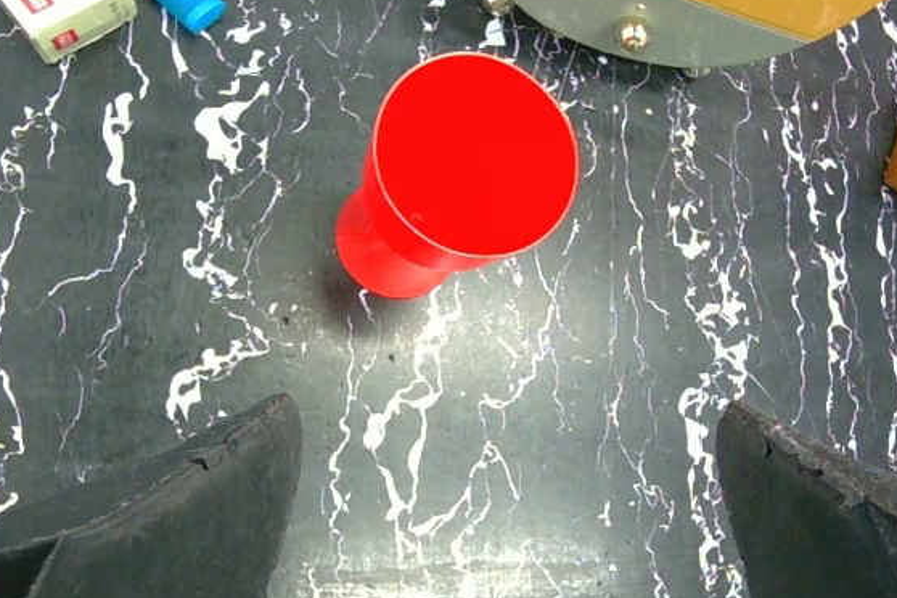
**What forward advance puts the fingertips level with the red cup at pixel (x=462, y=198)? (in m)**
0.199 metres

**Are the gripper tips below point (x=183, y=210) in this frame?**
yes

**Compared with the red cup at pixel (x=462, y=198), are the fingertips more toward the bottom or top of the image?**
bottom

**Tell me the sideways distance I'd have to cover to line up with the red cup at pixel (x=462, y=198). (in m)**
0.027 metres left

